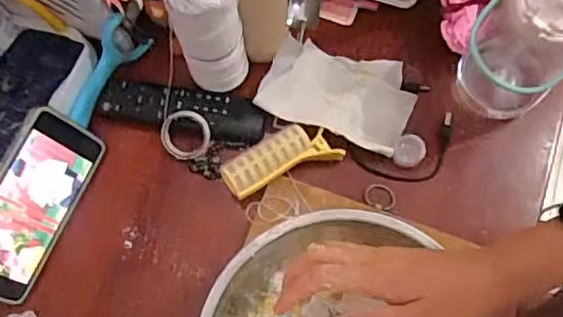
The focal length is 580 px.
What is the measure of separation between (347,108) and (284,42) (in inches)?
3.69

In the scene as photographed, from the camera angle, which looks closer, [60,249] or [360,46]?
[60,249]

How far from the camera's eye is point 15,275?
1.672 ft

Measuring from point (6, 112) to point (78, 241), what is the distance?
0.14m

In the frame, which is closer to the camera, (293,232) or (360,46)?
(293,232)

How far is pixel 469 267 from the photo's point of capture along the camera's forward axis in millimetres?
370

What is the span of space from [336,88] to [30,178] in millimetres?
296

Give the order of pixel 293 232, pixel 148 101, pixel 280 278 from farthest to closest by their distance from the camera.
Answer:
pixel 148 101 > pixel 280 278 > pixel 293 232

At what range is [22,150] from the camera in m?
0.50

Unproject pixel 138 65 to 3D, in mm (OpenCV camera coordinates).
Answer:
(-146, -95, 591)

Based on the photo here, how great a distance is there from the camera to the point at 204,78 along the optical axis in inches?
21.49

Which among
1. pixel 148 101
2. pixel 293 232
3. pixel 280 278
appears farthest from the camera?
pixel 148 101

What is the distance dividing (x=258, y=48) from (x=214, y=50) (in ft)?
0.29

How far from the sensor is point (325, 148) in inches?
21.24

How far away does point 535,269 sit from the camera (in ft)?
1.16

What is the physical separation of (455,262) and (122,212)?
1.032 ft

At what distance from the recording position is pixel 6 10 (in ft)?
1.91

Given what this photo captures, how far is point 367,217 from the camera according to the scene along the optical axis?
0.45 m

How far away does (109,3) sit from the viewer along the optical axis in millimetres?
520

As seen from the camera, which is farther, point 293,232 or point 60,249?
point 60,249

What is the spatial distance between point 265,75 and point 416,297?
28.7 centimetres

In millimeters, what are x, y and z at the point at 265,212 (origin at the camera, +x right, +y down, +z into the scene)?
(-14, 50, 533)

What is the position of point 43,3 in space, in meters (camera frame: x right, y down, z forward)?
(-0.221, -0.144, 0.538)
